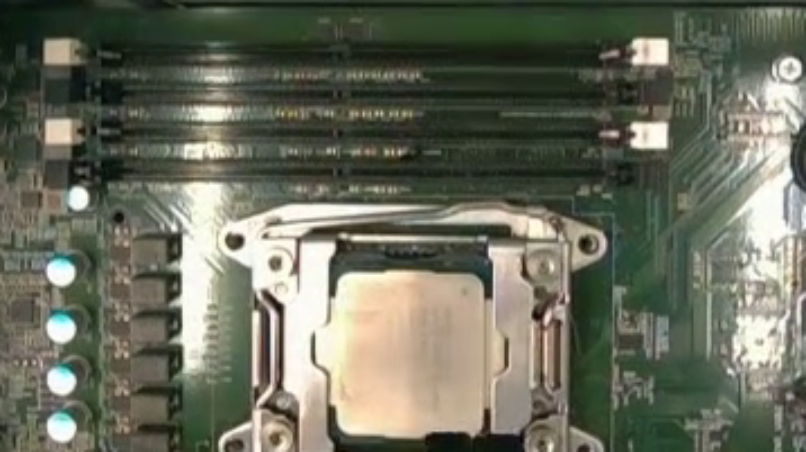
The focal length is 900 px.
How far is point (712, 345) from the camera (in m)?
0.236
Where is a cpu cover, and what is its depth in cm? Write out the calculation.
Pixel: (550, 345)
Endpoints: (251, 347), (568, 347)
Size in pixels = 568 − 251 = 317 px
Real size ≈ 8.3 cm
Distance = focal length × real size ÷ size in pixels = 900 × 8.3 ÷ 317 = 23.6 cm
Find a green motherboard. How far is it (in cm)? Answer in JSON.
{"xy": [712, 345], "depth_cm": 23.6}
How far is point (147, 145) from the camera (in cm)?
23.9
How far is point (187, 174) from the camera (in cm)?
24.0
